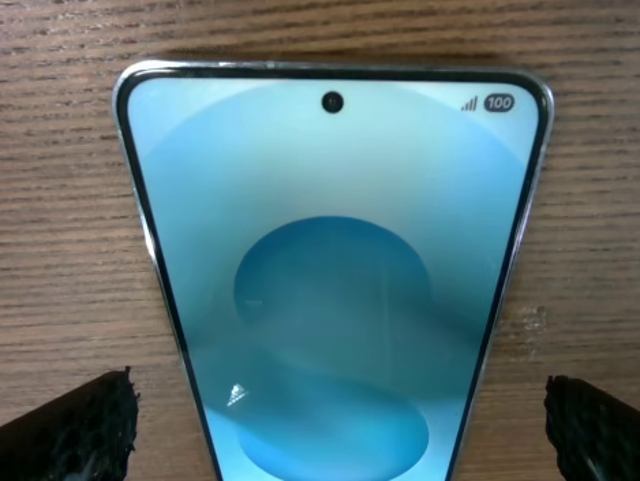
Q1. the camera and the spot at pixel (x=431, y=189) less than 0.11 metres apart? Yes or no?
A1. yes

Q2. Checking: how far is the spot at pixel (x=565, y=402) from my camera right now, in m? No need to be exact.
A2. around 0.09 metres

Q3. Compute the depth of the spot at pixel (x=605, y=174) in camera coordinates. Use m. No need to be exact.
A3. around 0.09 metres

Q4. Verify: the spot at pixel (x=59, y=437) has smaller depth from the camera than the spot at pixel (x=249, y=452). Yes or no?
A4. yes

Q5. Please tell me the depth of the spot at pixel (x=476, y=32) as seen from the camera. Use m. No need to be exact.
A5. around 0.07 metres

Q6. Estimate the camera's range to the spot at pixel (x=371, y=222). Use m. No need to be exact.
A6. around 0.08 metres

